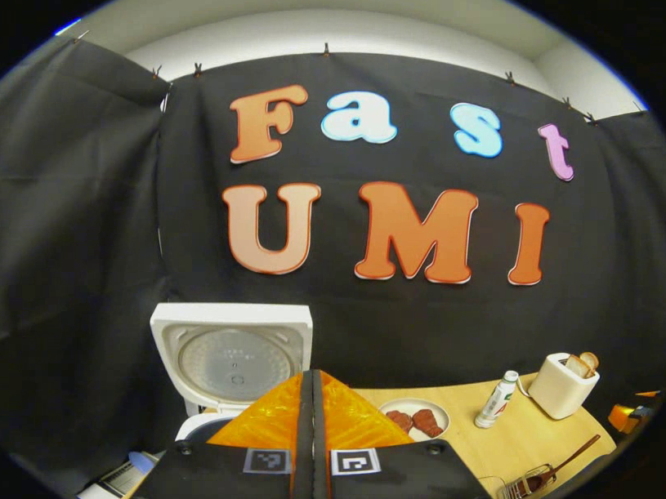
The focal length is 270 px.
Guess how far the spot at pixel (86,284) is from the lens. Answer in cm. 49 cm.
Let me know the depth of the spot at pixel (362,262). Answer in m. 0.79 m.
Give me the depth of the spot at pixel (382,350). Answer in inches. 31 in.
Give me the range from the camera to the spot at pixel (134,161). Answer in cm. 69 cm.
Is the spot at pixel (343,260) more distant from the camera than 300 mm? Yes.
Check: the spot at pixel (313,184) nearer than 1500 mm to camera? Yes.
